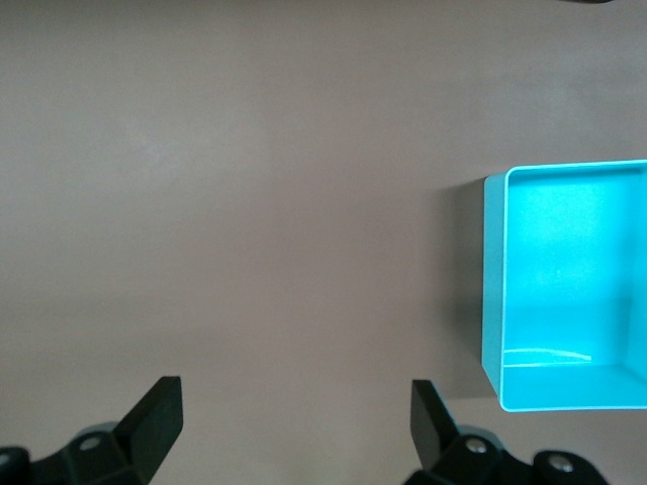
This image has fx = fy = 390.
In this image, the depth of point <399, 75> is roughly 0.549m.
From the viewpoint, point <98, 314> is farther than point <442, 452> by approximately 0.515m.
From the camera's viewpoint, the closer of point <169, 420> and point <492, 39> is point <169, 420>.
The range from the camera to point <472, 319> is 0.598m.
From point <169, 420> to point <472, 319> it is 0.541m.
